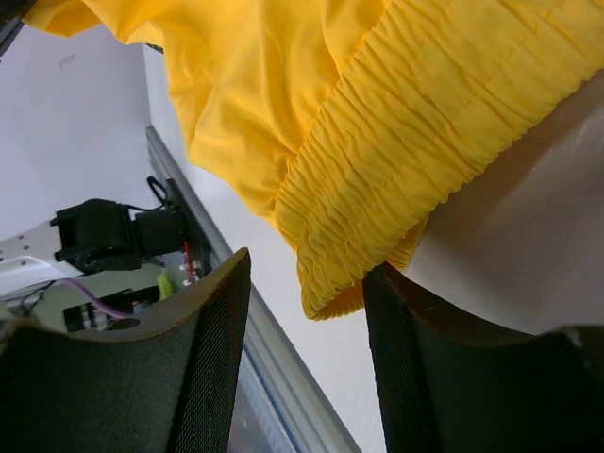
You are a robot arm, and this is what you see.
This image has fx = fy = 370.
**So which is further, the spot at pixel (25, 139) or the ribbed waistband at pixel (377, 208)?**
the spot at pixel (25, 139)

**what depth is the spot at pixel (502, 78) at**
8.2 centimeters

**Need the camera-distance difference: the spot at pixel (323, 335) minus the spot at pixel (377, 298).**
14.7 centimeters

**Looking at this photo, would you say the spot at pixel (266, 264) is nearer to the camera than the spot at pixel (181, 207)? Write 1 for yes and 0 for no.**
1

**Range to the spot at pixel (330, 115)?**
11.1 centimeters

**I need the actual distance from the spot at pixel (377, 298) to the ribbed waistband at pixel (377, 208), not the on-screen one.**
2.7 centimeters

